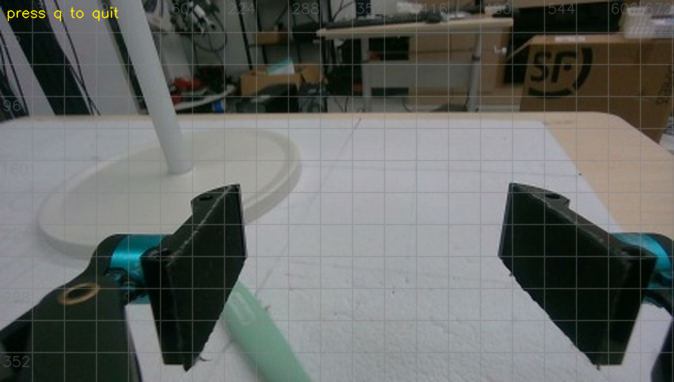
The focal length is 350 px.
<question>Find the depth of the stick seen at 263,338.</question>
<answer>159 millimeters</answer>
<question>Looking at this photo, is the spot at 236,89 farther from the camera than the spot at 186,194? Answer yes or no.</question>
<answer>Yes</answer>
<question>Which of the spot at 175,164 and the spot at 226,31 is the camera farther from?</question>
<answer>The spot at 226,31</answer>
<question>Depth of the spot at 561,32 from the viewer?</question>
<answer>2181 millimeters</answer>
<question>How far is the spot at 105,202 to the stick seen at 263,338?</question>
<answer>187 millimeters</answer>
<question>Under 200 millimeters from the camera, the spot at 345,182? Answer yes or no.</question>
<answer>No</answer>
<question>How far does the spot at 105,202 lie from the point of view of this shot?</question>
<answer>263 millimeters</answer>
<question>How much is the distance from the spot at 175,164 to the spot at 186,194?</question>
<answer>46 millimeters</answer>
